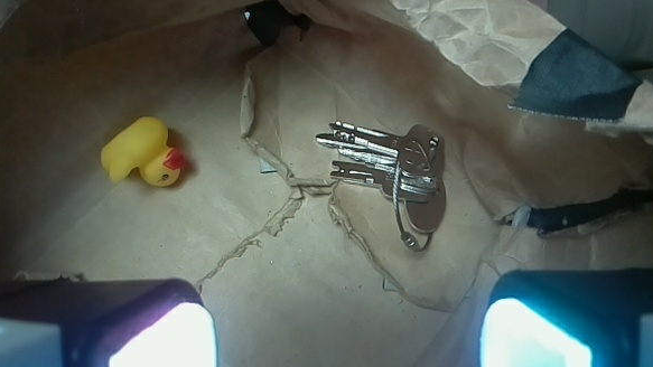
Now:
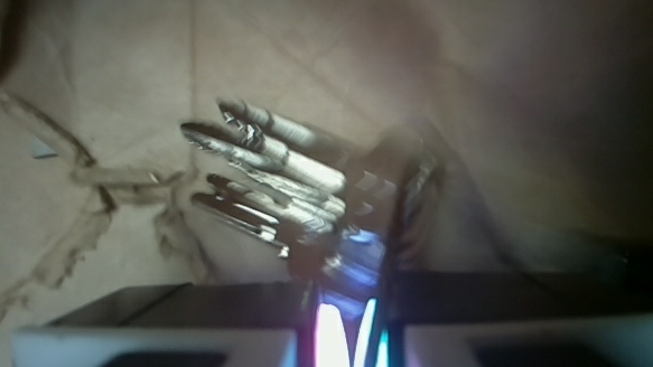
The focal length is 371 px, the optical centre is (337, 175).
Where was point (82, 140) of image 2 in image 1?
[287, 164]
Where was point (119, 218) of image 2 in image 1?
[305, 202]
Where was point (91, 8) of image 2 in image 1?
[286, 99]
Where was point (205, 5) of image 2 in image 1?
[342, 97]
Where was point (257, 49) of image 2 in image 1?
[369, 119]
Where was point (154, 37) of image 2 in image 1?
[318, 113]
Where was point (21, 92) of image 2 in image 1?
[257, 140]
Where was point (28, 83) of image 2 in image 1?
[260, 136]
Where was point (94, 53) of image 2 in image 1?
[289, 121]
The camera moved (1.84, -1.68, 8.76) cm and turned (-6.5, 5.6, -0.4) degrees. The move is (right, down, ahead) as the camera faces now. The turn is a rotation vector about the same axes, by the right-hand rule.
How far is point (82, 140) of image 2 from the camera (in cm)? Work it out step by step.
In image 1: (287, 164)
Lens distortion: too large to triangulate
Depth ≈ 8.4 cm
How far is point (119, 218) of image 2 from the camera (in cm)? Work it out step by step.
In image 1: (305, 202)
Lens distortion: too large to triangulate
Depth ≈ 8.3 cm
